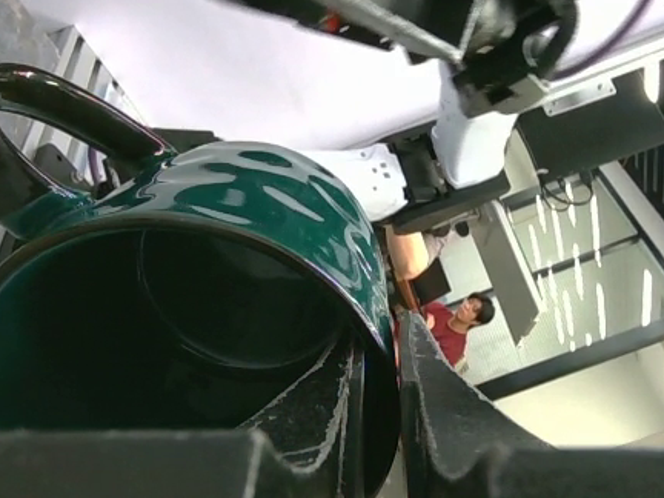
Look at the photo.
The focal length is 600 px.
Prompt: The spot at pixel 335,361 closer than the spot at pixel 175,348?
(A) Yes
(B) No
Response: A

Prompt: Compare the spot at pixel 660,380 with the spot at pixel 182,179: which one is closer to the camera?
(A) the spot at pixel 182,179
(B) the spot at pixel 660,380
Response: A

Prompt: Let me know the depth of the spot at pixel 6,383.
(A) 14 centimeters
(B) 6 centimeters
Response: A

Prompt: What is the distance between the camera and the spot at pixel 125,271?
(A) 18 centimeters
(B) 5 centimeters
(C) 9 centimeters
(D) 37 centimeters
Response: A

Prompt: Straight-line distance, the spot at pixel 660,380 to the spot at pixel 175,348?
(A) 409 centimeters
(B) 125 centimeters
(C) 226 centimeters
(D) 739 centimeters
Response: A

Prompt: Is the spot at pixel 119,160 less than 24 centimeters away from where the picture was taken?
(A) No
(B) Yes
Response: B

